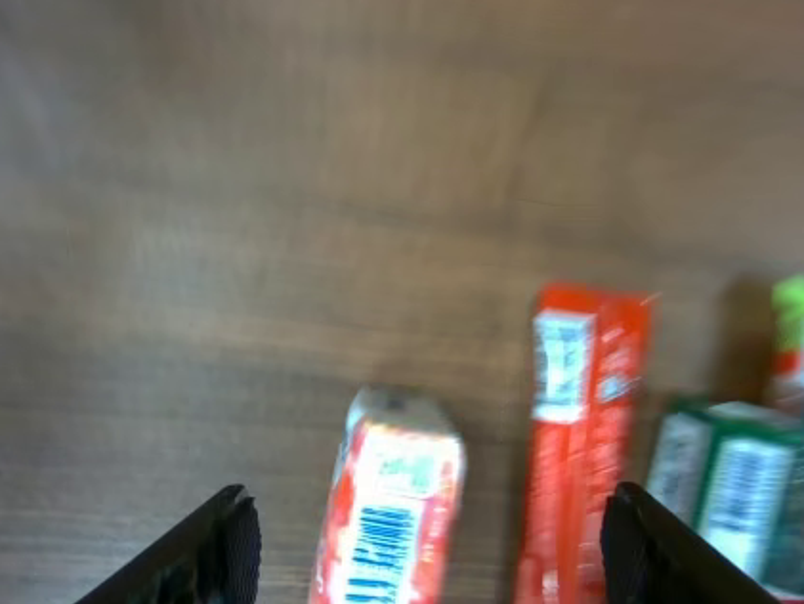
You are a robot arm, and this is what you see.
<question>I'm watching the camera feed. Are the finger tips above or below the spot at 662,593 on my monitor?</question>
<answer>above</answer>
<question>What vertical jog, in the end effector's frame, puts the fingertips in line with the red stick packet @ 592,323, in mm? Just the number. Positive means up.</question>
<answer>-21</answer>
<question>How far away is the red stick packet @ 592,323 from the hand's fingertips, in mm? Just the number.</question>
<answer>115</answer>
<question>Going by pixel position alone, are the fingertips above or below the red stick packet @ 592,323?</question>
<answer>below</answer>
